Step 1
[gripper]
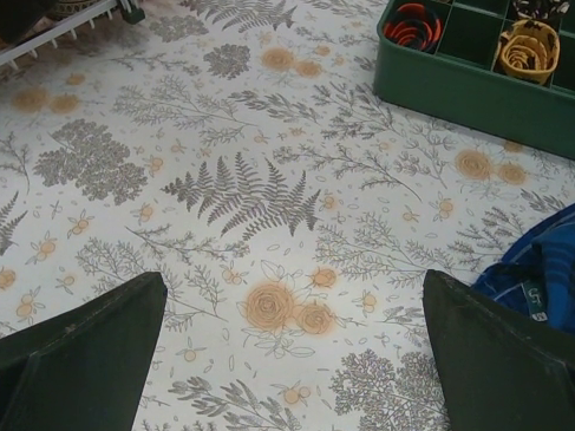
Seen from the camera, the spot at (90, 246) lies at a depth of 43.1 cm.
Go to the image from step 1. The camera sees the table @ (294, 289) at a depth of 41.0 cm.
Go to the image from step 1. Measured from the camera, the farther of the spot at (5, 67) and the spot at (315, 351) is the spot at (5, 67).
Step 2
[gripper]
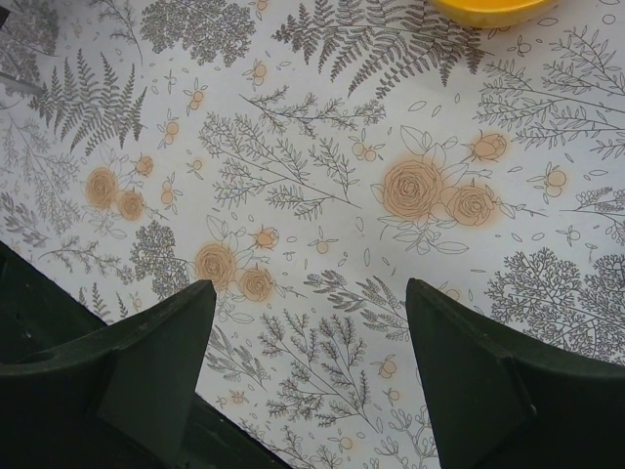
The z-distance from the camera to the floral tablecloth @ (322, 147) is 28.8 cm.
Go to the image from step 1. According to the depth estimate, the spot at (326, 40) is 58.4 cm from the camera.
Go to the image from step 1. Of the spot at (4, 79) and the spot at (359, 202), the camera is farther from the spot at (4, 79).
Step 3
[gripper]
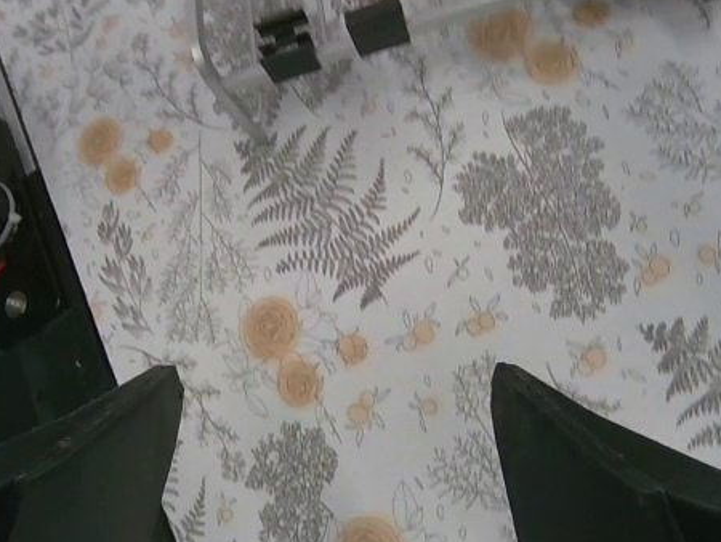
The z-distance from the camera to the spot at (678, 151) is 35.5 cm.
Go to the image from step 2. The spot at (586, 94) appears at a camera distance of 22.9 cm.
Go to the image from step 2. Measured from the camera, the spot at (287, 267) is 30.0 cm away.
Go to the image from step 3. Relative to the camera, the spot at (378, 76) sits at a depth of 42.5 cm.
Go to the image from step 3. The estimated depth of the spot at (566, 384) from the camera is 33.8 cm.
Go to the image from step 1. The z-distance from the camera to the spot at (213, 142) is 49.6 cm.
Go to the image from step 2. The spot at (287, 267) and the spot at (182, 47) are 21.2 cm apart.
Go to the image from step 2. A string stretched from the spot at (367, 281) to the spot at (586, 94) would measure 18.0 cm.
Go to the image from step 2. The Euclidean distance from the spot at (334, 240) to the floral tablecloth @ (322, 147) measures 7.1 cm.
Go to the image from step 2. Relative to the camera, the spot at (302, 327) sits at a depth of 29.6 cm.
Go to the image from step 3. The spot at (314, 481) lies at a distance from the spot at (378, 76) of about 26.3 cm.
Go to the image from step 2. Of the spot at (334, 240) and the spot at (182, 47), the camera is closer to the spot at (334, 240).
